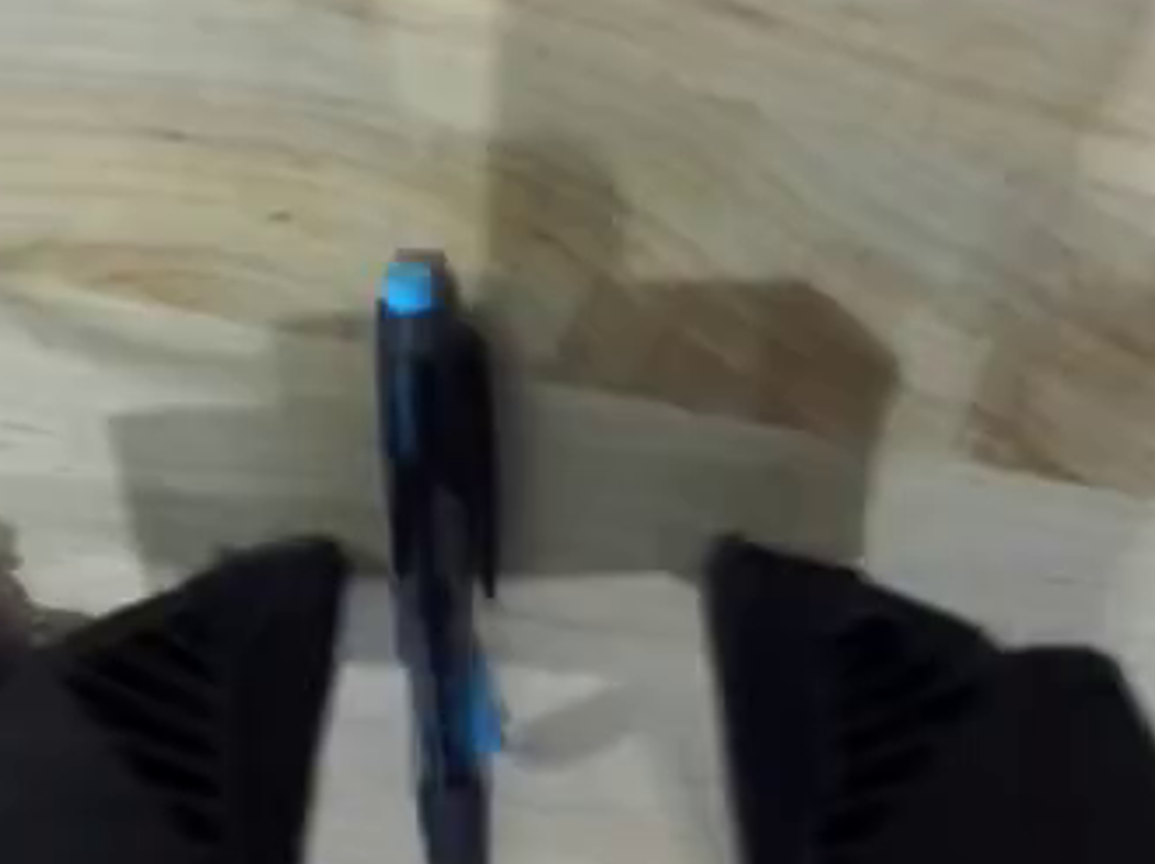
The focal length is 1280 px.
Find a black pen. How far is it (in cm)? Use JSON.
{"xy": [435, 372], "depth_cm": 17.6}
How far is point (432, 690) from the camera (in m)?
0.213
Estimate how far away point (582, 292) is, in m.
0.178
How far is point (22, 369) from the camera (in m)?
0.186
